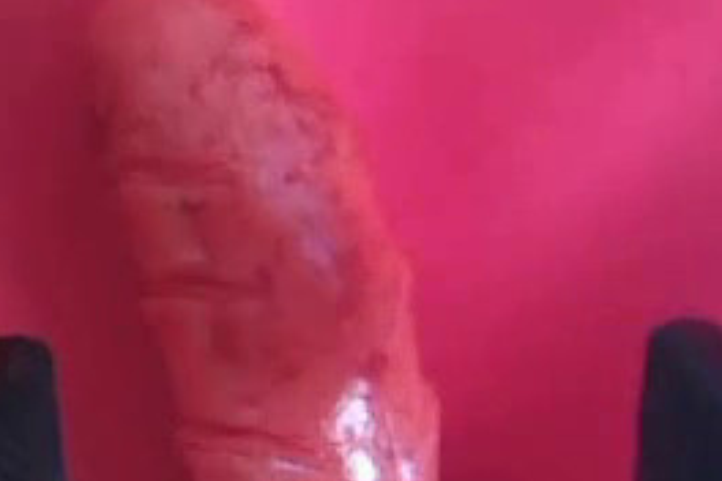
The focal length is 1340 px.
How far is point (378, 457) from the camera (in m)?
0.139
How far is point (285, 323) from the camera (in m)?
0.135
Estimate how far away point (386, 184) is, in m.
0.154
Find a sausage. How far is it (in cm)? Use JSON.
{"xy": [272, 269], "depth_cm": 13.5}
